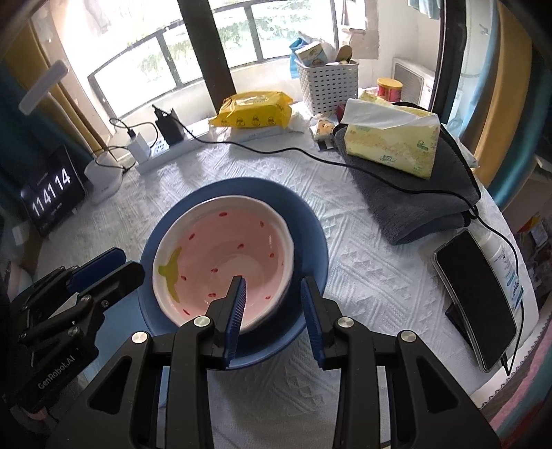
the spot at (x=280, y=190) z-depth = 7.2 inches
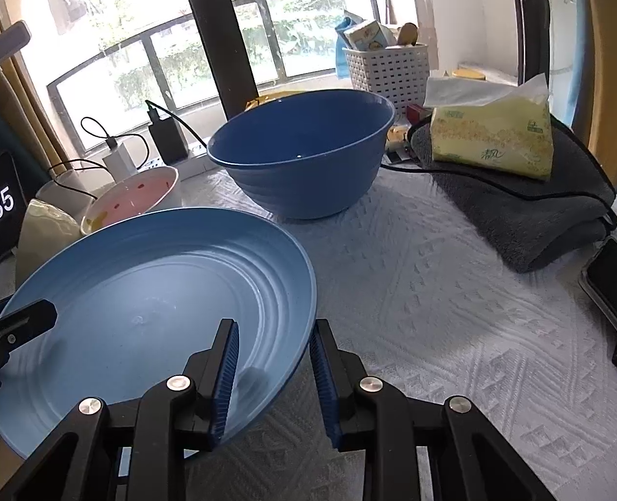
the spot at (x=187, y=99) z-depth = 65.2 inches
